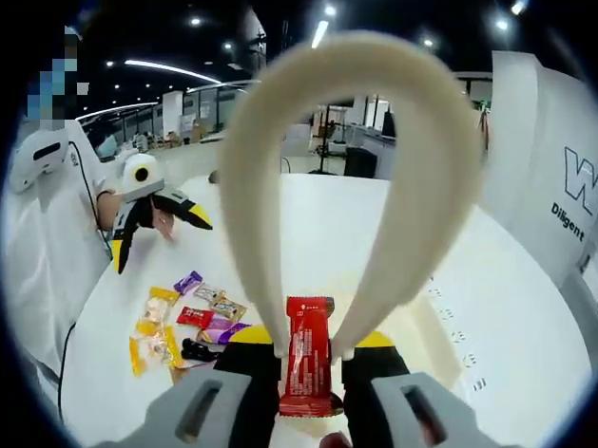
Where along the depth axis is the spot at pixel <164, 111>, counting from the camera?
~174.7 in
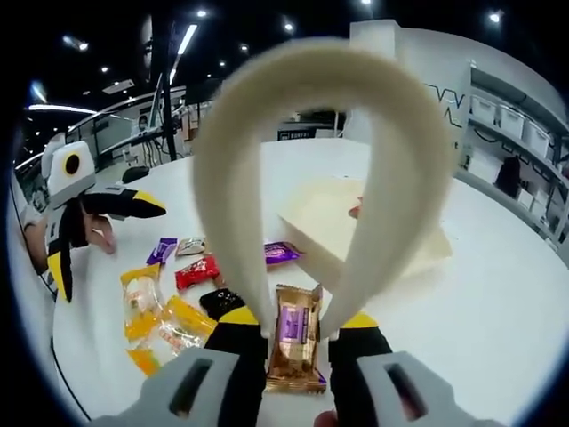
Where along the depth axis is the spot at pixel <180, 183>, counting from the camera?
~13.5 in
